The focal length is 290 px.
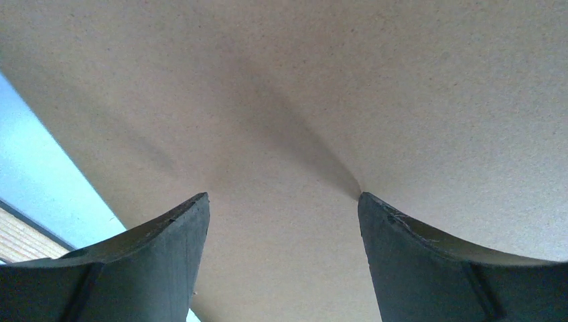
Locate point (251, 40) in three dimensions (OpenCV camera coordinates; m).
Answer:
(-0.013, -0.046, 0.111)

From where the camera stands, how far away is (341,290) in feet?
0.65

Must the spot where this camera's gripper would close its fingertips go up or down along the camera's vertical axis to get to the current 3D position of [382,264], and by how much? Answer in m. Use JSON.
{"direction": "down", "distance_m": 0.021}

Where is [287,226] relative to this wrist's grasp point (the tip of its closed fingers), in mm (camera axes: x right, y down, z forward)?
(2, 18, 18)

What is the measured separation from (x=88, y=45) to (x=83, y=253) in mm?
88

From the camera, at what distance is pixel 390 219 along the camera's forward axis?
0.10 metres

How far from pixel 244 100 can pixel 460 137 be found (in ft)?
0.31

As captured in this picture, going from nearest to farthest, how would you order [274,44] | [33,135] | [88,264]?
1. [88,264]
2. [274,44]
3. [33,135]

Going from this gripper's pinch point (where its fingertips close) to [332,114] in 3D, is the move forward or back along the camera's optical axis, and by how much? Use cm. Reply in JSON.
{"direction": "back", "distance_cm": 2.5}

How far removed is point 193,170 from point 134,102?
0.04 m

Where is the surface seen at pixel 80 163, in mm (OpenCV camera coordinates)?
(-109, 1, 151)

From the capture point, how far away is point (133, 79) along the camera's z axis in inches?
4.87

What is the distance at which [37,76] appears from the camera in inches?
4.93

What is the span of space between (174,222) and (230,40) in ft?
0.23

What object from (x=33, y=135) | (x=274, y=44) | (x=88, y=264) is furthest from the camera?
(x=33, y=135)

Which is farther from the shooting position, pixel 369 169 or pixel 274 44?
pixel 369 169

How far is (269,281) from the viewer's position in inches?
7.85

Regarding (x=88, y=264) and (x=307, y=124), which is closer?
(x=88, y=264)

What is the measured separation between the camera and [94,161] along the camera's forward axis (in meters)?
0.15

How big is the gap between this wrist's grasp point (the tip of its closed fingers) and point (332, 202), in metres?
0.03

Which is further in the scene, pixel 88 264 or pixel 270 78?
pixel 270 78

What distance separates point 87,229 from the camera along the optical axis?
0.529ft

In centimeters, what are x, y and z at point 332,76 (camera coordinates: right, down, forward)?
(1.9, -3.4, 11.5)

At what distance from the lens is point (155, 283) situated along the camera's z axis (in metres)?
0.09

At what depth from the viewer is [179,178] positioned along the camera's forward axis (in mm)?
153

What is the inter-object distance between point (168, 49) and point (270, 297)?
0.18m

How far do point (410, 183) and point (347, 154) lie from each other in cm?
3.6
